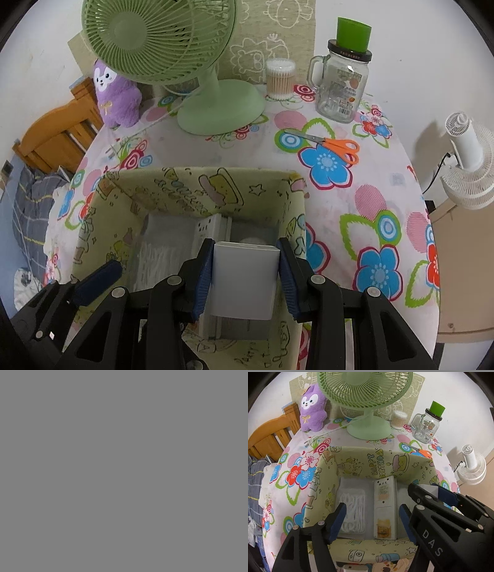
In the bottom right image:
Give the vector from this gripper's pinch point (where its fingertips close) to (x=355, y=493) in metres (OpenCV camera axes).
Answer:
(-0.035, -0.008, 0.057)

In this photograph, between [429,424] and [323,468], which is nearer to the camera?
[323,468]

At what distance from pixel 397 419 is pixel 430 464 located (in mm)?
267

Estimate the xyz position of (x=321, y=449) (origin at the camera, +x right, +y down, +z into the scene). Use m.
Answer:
(-0.163, -0.094, 0.260)

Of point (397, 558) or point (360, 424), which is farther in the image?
point (360, 424)

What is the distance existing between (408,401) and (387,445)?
0.849ft

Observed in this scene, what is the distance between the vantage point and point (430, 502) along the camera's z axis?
0.241 feet

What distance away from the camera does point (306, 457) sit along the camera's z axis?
240 mm

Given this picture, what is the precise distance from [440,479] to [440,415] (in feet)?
0.774

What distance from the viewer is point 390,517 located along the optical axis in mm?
159

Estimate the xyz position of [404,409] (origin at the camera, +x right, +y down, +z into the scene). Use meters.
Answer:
(0.150, -0.324, 0.332)

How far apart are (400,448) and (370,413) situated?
15.9cm

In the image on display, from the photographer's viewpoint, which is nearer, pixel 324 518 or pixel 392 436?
pixel 324 518

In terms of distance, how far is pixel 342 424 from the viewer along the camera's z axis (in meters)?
0.336

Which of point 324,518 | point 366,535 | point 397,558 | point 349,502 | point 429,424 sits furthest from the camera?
point 429,424

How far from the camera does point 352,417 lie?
36.2cm

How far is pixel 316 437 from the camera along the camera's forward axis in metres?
0.281

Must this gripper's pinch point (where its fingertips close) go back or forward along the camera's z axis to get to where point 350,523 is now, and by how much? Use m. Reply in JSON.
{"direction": "forward", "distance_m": 0.028}

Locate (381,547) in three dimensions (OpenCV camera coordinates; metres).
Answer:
(0.012, 0.092, 0.105)

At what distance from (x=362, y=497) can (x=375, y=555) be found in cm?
11.7

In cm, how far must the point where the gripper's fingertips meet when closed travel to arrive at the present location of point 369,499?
6.5

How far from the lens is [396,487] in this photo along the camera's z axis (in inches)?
7.42

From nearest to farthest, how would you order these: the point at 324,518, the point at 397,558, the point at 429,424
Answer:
the point at 397,558 < the point at 324,518 < the point at 429,424

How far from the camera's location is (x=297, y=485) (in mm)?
198

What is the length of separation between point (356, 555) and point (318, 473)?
4.50 inches

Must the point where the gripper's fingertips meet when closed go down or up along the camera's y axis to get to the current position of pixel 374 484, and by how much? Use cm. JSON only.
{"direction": "up", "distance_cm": 2.4}

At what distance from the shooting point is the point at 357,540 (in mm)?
139
